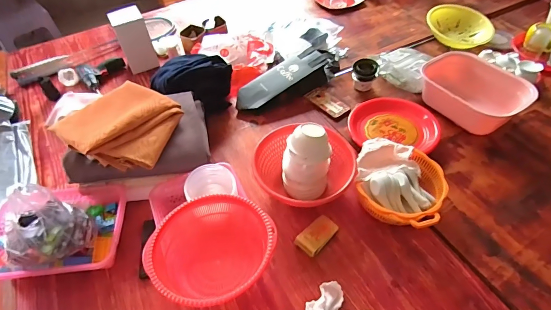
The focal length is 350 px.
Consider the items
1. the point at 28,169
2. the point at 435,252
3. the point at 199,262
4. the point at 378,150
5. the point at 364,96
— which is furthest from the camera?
the point at 364,96

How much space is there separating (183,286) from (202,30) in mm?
1063

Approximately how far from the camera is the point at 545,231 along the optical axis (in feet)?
2.624

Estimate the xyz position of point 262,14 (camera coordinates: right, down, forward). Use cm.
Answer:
(-5.7, -64.6, 158.1)

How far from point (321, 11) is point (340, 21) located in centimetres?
15.3

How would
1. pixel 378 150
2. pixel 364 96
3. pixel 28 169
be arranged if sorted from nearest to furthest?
1. pixel 378 150
2. pixel 28 169
3. pixel 364 96

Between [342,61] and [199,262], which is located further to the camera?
[342,61]

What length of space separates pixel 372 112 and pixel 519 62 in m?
0.555

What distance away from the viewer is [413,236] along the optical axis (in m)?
0.814

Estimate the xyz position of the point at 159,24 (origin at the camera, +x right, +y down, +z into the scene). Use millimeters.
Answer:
(-525, -590, 1555)

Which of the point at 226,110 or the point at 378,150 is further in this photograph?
the point at 226,110

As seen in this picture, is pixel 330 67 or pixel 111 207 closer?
pixel 111 207

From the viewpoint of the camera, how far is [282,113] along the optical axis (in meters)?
1.114

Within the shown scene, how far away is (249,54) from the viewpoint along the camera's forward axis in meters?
1.230

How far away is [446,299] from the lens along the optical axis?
730 millimetres

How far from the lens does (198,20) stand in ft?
5.171

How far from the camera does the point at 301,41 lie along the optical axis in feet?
4.225

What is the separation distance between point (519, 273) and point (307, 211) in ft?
1.562

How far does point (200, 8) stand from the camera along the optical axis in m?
1.630

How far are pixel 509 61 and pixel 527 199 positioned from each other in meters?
0.565

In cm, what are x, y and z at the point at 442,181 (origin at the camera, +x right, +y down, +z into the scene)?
(40.2, 6.3, 83.4)

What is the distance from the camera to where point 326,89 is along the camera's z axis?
1.197 m

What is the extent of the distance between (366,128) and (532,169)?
44.2 cm
